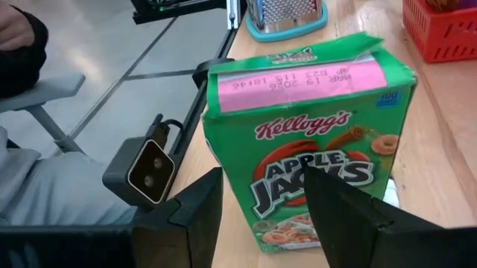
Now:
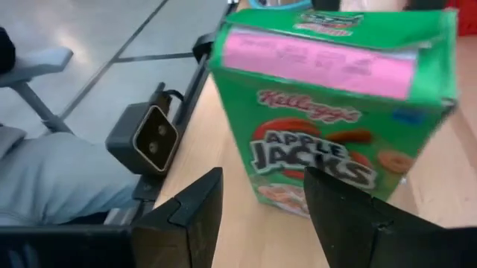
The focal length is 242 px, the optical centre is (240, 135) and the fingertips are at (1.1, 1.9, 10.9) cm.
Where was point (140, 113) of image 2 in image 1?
[136, 148]
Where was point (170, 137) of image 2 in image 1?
[166, 169]
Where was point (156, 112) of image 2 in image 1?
[152, 146]
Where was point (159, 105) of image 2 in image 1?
[156, 138]
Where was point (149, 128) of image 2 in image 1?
[144, 163]
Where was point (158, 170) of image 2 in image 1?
[153, 202]
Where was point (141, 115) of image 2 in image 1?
[137, 150]
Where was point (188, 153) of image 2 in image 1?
[184, 184]
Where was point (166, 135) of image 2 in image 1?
[162, 168]
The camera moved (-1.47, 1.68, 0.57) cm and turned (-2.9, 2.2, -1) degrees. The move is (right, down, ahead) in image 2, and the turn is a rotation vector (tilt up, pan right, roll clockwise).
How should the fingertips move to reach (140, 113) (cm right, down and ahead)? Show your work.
In image 1: (136, 148)
Lens distortion: small
Without the rotation = (136, 148) rotated by (2.9, -2.2, 1) degrees = (125, 134)
Parallax in y = 134 - 113 = 21 px
Pixels from centre = 134 - 135 = -1 px
Depth = (focal length * move down - pixels from centre * move ahead) / parallax = (242 * 1.68 - (-1) * 0.57) / 21 = (406.56 - (-0.57)) / 21 = 407.13 / 21 = 19.4 cm
Right of the camera = (x - centre x) * depth / focal length = (140 - 240) * 19.4 / 242 = -8.0 cm
Down from the camera = (y - centre y) * depth / focal length = (113 - 135) * 19.4 / 242 = -1.8 cm
From the fingertips = (right, down, depth) - fingertips = (-8.0, -1.8, 19.4) - (1.1, 1.9, 10.9) = (-9.1, -3.7, 8.5) cm
Between the fingers? no
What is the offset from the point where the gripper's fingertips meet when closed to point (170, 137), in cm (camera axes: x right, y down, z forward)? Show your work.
In image 1: (166, 169)
Lens distortion: small
Without the rotation = (166, 169) rotated by (2.9, -2.2, 1) degrees = (156, 156)
Parallax in y = 156 - 137 = 19 px
Pixels from centre = 156 - 135 = 21 px
Depth = (focal length * move down - pixels from centre * move ahead) / parallax = (242 * 1.68 - 21 * 0.57) / 19 = (406.56 - 11.97) / 19 = 394.59 / 19 = 20.8 cm
Right of the camera = (x - centre x) * depth / focal length = (170 - 240) * 20.8 / 242 = -6.0 cm
Down from the camera = (y - centre y) * depth / focal length = (137 - 135) * 20.8 / 242 = 0.2 cm
From the fingertips = (right, down, depth) - fingertips = (-6.0, 0.2, 20.8) - (1.1, 1.9, 10.9) = (-7.1, -1.7, 9.9) cm
Between the fingers? no
